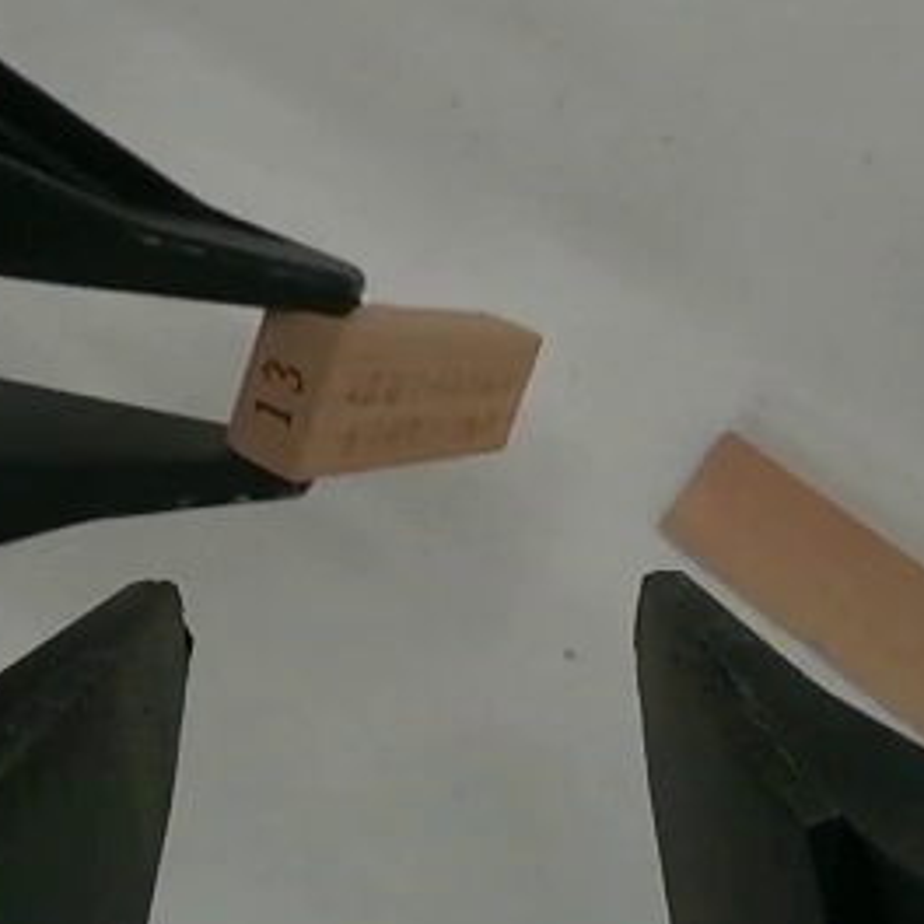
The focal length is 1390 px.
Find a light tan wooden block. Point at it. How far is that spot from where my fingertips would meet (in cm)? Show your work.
Where the fingertips would meet: at (410, 605), depth: about 14.9 cm
Light tan wooden block: at (386, 383), depth: about 22.3 cm
Forward = object depth - fingertip depth = 22.3 - 14.9 = 7.4 cm
Right of the fingertips: about -0.6 cm
Down from the fingertips: about -2.6 cm
Total distance = sqrt(forward^2 + right^2 + down^2) = sqrt(7.4^2 + (-0.6)^2 + (-2.6)^2) = 7.9 cm
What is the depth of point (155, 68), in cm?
45.4
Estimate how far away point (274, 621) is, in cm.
39.6
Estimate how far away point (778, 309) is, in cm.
35.0
